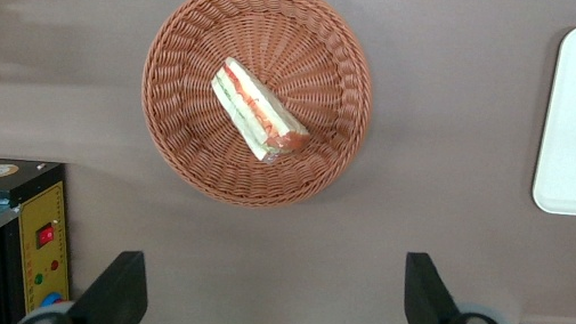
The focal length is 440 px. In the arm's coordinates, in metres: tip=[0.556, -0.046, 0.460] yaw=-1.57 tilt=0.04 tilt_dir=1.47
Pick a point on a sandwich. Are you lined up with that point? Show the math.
Sandwich: pixel (267, 126)
Where the gripper would land: (313, 102)
Gap right in the image ≈ -0.050 m
Gap up in the image ≈ -0.014 m
Image right, in the arm's axes = (cos(yaw), sin(yaw)) = (cos(-1.57), sin(-1.57)) = (0.001, -1.000)
Image up, in the arm's axes = (-sin(yaw), cos(yaw)) = (1.000, 0.001)
Move = gap right × image right + gap up × image up = -0.050 × (0.001, -1.000) + (-0.014) × (1.000, 0.001) = (-0.014, 0.050) m
Target = tip + move = (0.556, -0.046) + (-0.014, 0.050) = (0.542, 0.004) m
Length of the move = √((-0.014)² + 0.050²) = 0.052 m
Lined up (within 0.02 m)? 0.052 ≥ 0.02, so no
